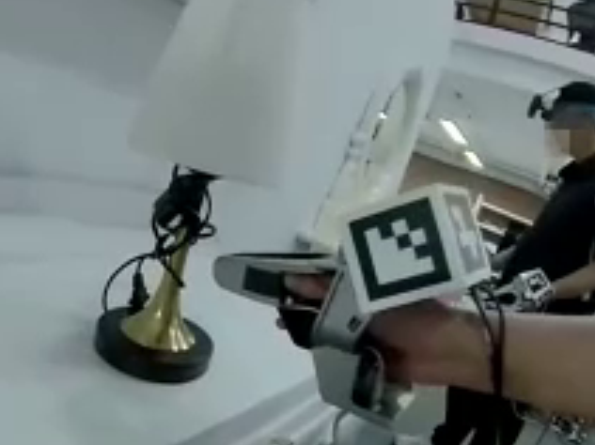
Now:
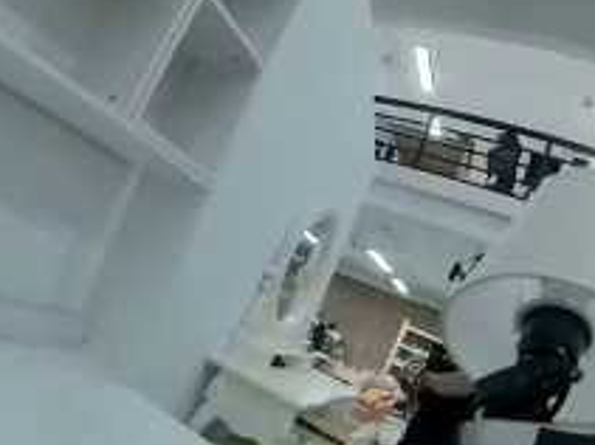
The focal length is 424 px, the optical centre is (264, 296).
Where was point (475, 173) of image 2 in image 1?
[555, 30]
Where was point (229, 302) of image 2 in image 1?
[319, 169]
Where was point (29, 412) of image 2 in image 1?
hidden
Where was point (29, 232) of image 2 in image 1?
[107, 101]
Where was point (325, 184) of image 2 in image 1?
[406, 40]
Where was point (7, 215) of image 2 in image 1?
[81, 84]
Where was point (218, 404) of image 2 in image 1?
hidden
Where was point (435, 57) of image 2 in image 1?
out of view
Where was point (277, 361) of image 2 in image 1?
hidden
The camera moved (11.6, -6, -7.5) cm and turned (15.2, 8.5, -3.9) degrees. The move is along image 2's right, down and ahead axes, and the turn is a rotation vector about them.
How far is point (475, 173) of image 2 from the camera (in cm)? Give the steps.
In image 1: (555, 30)
Lens distortion: too large to triangulate
Estimated depth ≈ 444.6 cm
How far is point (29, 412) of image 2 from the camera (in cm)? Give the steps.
In image 1: hidden, so can't triangulate
Estimated depth ≈ 64.7 cm
